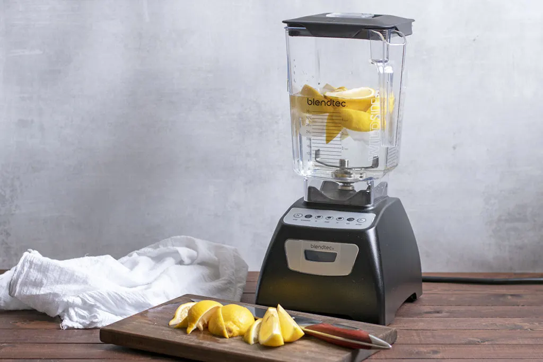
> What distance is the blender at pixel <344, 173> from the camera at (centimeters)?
approx. 136.8 cm
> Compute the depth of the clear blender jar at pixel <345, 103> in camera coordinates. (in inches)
approx. 52.0 in
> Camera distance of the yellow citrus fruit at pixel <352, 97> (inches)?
approx. 52.2 in
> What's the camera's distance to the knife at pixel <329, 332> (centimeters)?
approx. 119.9 cm
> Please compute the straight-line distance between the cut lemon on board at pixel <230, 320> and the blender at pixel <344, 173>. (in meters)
approx. 0.268 m
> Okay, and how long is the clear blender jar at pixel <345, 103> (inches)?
approx. 9.7 in
